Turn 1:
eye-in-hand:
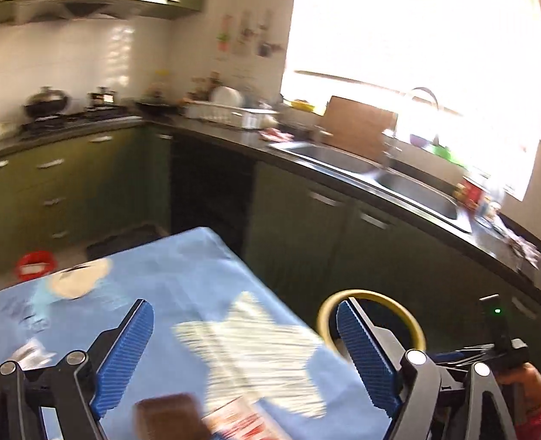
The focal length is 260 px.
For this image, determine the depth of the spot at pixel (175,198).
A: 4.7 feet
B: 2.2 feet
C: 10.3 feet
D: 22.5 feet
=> A
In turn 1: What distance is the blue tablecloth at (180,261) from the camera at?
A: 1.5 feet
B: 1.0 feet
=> A
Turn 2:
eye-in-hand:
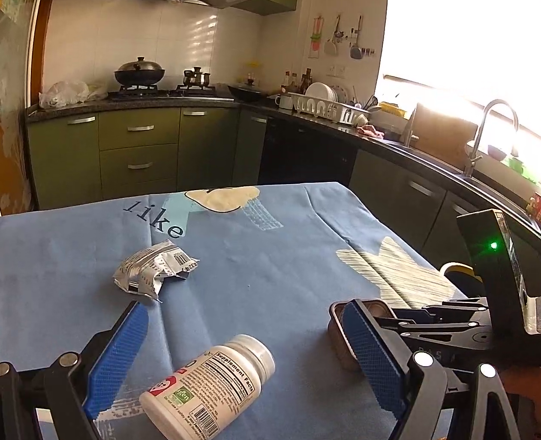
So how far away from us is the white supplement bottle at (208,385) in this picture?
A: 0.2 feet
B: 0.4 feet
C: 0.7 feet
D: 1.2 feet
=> B
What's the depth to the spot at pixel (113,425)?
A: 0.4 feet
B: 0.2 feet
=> A
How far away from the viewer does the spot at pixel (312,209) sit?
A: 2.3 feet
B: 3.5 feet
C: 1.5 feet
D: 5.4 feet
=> C
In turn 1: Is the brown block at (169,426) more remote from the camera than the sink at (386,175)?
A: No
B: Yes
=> A
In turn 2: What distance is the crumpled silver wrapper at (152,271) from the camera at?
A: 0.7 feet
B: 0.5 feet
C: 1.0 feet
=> A
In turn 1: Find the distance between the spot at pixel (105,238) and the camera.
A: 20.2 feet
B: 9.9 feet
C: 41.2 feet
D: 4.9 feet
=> D
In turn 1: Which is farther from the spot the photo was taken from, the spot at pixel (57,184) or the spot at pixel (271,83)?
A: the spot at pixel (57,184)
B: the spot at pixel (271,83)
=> B
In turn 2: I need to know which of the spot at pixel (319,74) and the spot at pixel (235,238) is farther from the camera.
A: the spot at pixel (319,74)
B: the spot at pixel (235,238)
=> A
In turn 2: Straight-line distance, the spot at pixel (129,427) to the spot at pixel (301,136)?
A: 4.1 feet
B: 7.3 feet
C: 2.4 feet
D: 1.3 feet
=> A
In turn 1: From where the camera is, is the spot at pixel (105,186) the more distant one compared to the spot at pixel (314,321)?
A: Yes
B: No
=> A
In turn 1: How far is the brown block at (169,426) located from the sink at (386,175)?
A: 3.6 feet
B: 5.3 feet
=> A
